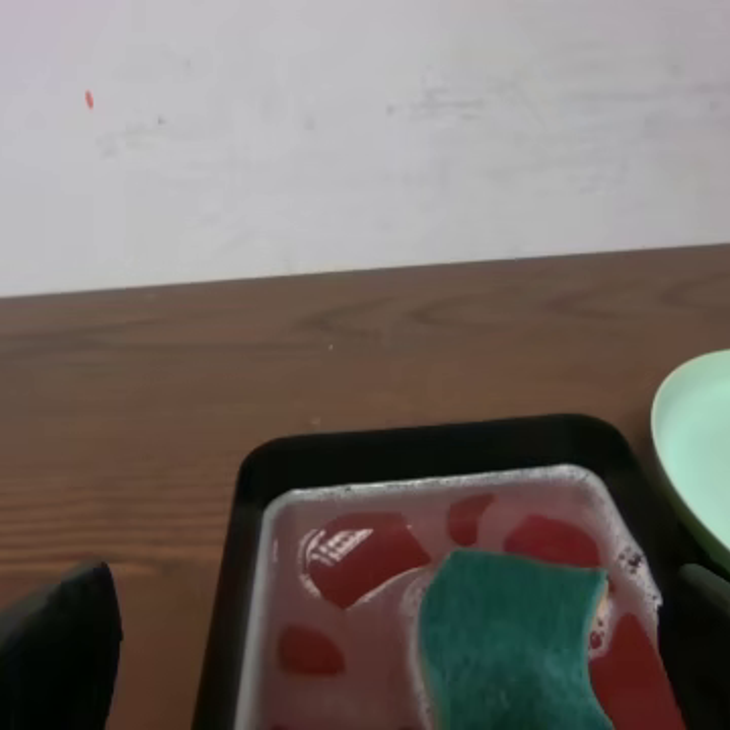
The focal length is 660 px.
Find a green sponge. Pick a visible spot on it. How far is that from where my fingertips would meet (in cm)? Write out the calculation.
Where the fingertips would meet: at (385, 599), depth ≈ 9.5 cm
Green sponge: at (509, 605), depth ≈ 24.9 cm
Forward = object depth − fingertip depth = 24.9 − 9.5 = 15.4 cm
Right of the fingertips ≈ 4.6 cm
Down from the fingertips ≈ 5.7 cm
Straight-line distance = √(forward² + right² + down²) = √(15.4² + 4.6² + 5.7²) = 17.1 cm
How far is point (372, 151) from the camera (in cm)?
55.3
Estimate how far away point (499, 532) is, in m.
0.308
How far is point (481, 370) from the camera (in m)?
0.453
